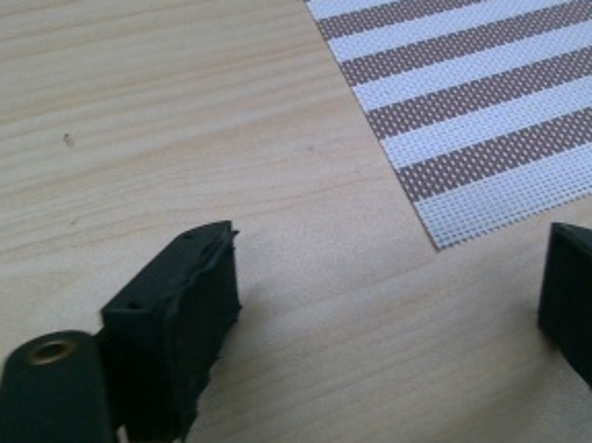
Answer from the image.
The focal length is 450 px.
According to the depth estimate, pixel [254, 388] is 99mm from the camera.
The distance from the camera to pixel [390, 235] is 113mm.
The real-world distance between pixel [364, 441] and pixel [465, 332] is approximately 33mm.
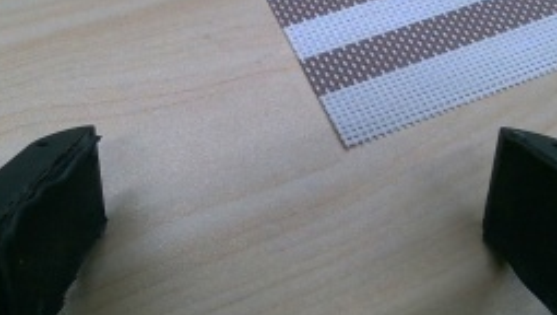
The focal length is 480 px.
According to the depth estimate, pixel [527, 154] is 78mm from the camera.
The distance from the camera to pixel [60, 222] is 76mm.
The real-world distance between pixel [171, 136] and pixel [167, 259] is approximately 29mm.
